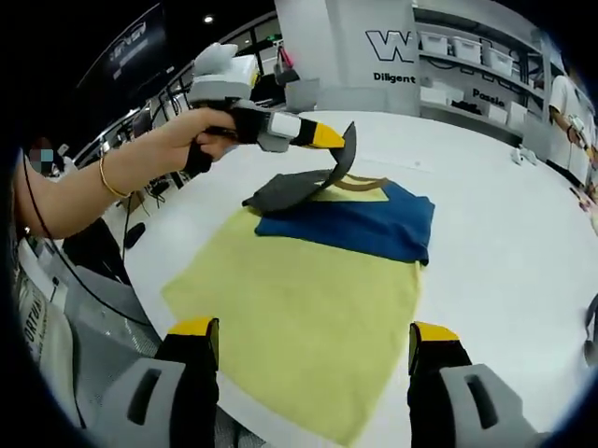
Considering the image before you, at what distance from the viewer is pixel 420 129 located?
62.1 centimetres

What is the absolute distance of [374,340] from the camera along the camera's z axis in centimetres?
18.8

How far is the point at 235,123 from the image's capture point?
0.540ft

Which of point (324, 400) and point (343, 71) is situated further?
point (343, 71)

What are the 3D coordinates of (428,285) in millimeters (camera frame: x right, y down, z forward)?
(156, 67, 218)

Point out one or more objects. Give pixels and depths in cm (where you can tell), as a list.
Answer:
- dark grey sleeve (294, 189): 40.6 cm
- yellow T-shirt (308, 300): 23.8 cm
- brown collar (360, 183): 39.1 cm
- white table (505, 234)

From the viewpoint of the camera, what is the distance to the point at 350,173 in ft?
1.42

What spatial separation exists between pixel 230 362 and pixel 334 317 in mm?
143

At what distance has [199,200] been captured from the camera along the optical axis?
1.598 feet

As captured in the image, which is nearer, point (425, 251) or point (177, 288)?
point (425, 251)

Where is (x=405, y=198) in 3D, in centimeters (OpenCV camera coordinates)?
(17.8, -6.6, 33.2)

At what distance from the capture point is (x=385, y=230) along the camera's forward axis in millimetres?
284

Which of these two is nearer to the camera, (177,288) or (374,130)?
(177,288)

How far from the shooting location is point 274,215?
1.186 ft

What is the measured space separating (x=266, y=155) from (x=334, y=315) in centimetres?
55.2

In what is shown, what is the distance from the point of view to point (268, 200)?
39.2 cm

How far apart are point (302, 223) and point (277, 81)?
103.56 inches

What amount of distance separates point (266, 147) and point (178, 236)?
1.125 feet
